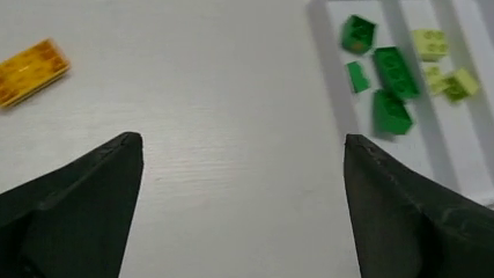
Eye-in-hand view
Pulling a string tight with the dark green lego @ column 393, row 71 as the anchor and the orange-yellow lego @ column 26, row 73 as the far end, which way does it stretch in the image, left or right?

Left

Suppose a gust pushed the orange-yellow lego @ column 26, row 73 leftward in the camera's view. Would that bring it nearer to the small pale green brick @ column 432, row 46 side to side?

No

